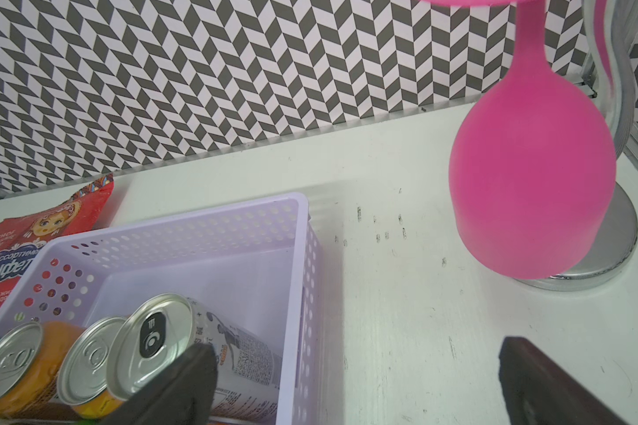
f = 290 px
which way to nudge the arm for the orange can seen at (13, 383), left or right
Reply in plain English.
Left for the orange can seen at (13, 383).

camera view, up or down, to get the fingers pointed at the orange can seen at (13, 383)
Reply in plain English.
Down.

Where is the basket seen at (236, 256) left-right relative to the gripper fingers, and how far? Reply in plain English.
Close to 13.0 cm left.

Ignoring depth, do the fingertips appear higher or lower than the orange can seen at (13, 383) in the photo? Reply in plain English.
The fingertips are higher in the photo.

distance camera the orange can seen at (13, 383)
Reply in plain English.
I'd estimate 21.5 cm.

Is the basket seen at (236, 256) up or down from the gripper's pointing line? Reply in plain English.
The gripper should go down.

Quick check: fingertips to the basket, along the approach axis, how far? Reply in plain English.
22.9 cm in the pointing direction.

